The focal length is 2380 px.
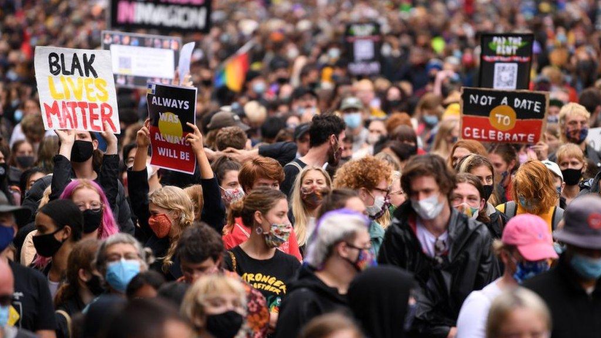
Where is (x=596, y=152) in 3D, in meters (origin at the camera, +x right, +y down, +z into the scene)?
(3.12, -0.17, 25.12)

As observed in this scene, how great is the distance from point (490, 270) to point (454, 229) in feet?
1.89

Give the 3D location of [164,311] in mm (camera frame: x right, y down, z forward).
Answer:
(-547, 573, 9578)

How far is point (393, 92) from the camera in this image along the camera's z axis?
40531 mm

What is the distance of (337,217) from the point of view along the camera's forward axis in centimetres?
1273

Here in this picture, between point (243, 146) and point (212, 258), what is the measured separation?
915cm

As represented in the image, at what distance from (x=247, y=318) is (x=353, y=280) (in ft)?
5.98

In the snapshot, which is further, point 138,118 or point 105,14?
point 105,14

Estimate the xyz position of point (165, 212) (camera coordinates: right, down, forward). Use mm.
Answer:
(-995, 317, 17500)

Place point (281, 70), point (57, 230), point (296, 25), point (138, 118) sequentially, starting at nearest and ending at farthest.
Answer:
point (57, 230) → point (138, 118) → point (281, 70) → point (296, 25)

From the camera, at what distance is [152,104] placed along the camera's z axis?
747 inches

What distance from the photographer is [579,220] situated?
12219 mm

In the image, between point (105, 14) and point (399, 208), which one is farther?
point (105, 14)

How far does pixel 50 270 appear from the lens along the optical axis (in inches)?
632

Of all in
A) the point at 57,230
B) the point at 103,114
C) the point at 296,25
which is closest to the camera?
the point at 57,230

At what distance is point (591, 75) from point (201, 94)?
972 cm

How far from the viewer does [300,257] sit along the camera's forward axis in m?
17.4

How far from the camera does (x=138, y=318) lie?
9445 millimetres

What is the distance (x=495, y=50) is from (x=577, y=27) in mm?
29572

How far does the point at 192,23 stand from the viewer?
35.4 meters

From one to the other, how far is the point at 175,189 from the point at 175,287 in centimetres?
477

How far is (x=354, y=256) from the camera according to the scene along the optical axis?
1252cm
